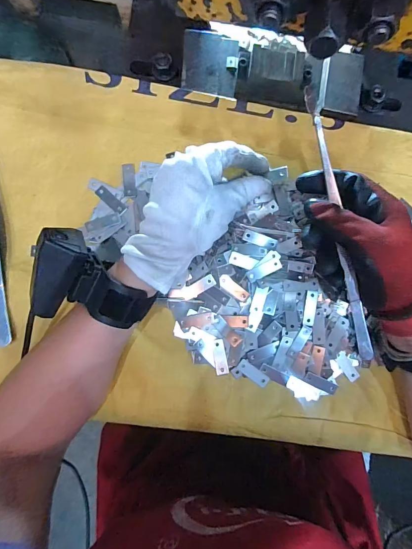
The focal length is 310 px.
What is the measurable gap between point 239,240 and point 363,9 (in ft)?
0.639

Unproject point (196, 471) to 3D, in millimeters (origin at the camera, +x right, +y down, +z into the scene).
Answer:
(-10, 263, 427)

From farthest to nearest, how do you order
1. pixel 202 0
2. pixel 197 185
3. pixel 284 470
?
pixel 284 470 → pixel 197 185 → pixel 202 0

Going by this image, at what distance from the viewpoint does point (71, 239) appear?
0.246 m

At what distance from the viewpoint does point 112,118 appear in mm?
334

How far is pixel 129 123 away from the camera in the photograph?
334mm

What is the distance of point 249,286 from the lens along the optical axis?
1.026 feet

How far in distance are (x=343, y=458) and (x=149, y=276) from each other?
1.204ft

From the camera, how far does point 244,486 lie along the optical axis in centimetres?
42.1

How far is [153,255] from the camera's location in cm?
24.6

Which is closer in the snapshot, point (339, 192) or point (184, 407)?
point (339, 192)

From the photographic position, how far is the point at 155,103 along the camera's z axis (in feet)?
1.086

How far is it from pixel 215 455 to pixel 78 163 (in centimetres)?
40.3

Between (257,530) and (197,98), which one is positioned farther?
(197,98)

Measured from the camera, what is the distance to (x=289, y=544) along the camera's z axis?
22.5cm

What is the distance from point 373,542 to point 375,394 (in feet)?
0.691

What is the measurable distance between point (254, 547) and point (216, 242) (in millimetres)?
246

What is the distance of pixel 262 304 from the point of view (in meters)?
0.312

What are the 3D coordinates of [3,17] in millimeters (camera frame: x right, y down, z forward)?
(-618, -798, 1023)

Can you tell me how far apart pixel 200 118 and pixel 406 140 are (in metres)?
0.228

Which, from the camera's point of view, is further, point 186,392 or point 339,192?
point 186,392

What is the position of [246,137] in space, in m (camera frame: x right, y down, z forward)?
(0.046, -0.150, 0.337)

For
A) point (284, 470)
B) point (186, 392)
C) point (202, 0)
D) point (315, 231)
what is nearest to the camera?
point (202, 0)
